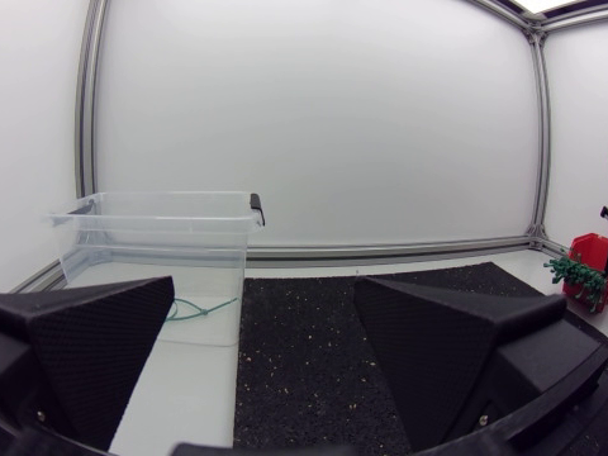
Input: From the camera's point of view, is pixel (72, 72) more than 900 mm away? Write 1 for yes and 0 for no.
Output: 0
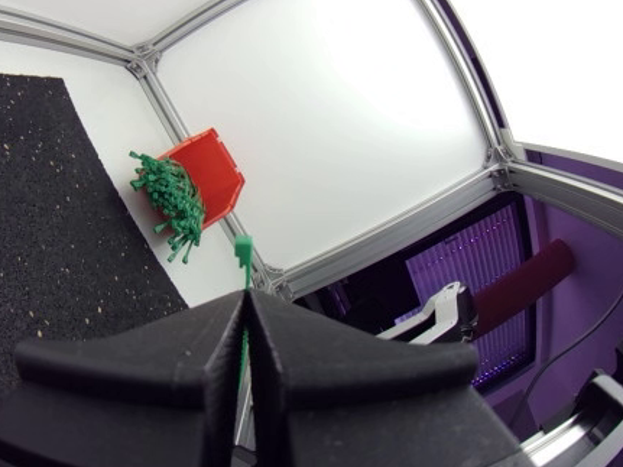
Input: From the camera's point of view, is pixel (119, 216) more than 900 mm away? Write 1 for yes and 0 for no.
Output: 0
